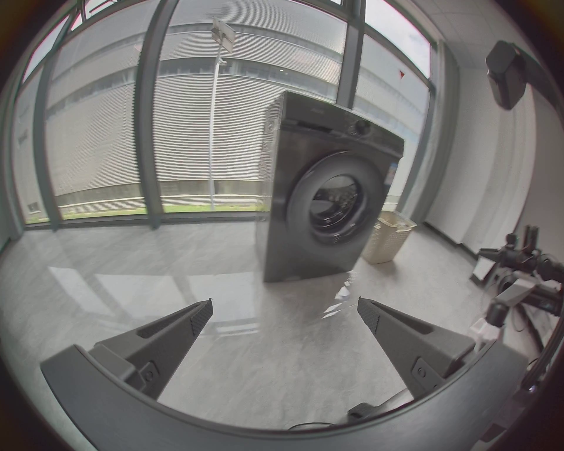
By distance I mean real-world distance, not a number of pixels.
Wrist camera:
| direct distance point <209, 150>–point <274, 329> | 123 cm. |
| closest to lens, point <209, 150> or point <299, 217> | Point <299, 217>. |
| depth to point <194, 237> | 103 cm. |
